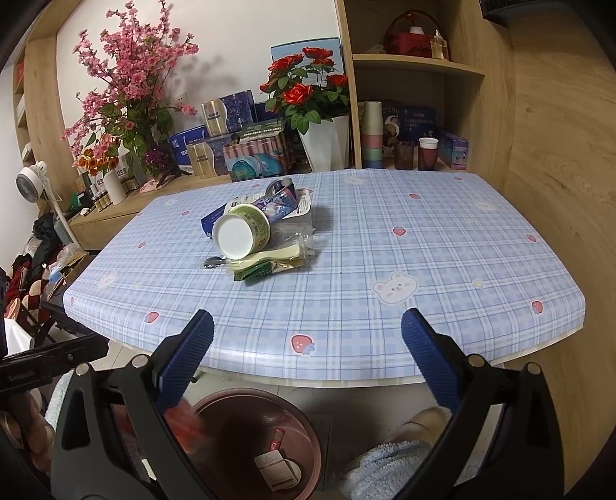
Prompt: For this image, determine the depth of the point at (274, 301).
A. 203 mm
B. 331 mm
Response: B

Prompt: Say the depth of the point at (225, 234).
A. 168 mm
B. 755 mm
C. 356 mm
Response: C

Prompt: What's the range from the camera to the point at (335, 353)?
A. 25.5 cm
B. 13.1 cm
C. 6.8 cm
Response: A

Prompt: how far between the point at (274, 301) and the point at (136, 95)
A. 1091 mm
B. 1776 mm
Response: A

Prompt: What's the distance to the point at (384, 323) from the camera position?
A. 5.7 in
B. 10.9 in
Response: B

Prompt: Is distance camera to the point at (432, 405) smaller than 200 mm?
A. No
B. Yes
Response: A

